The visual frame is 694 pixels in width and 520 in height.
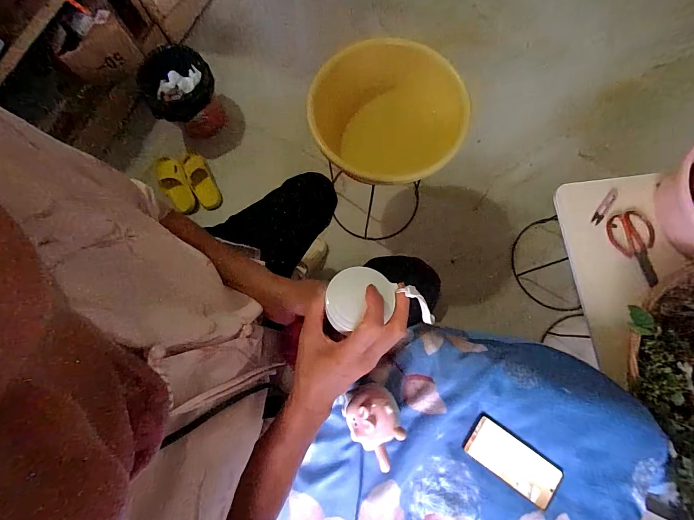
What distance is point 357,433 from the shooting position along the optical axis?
553mm

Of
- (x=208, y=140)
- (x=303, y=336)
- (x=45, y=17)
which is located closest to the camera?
(x=303, y=336)

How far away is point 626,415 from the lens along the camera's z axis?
59.7cm

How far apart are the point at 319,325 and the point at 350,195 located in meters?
1.036

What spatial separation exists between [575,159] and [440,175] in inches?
18.82

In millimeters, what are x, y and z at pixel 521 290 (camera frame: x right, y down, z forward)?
(637, 112, 1227)

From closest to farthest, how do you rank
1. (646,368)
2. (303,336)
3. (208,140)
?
(303,336)
(646,368)
(208,140)

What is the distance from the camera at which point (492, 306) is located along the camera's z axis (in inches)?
48.63

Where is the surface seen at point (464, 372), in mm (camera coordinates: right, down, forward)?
(218, 209, 625)

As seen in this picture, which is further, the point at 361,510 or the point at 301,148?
the point at 301,148

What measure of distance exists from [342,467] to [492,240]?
99.1 cm

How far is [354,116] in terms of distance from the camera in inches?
37.88

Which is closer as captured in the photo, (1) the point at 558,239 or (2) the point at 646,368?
(2) the point at 646,368

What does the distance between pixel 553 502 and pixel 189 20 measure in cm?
196.8

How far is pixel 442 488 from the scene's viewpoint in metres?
0.586

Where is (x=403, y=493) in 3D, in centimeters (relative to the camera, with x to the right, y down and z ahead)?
(9.7, 40.4, 58.2)

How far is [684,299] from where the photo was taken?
721 mm

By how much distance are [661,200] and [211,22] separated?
5.784 feet

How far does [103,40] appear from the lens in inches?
45.71

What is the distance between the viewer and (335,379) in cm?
35.6

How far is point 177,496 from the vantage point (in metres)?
0.235

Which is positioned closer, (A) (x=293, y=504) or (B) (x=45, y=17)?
(A) (x=293, y=504)

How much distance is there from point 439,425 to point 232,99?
4.850ft
